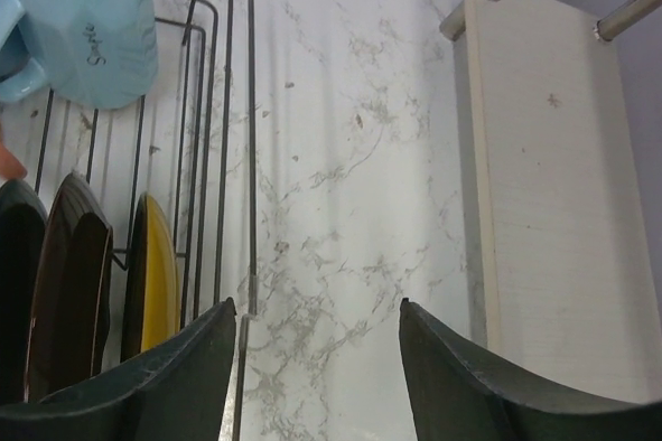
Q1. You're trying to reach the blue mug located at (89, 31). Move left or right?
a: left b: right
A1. a

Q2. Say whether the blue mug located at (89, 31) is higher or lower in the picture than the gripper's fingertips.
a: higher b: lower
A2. a

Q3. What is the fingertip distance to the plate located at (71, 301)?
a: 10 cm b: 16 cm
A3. a

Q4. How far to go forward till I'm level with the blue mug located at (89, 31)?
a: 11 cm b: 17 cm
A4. b

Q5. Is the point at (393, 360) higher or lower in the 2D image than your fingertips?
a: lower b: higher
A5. a

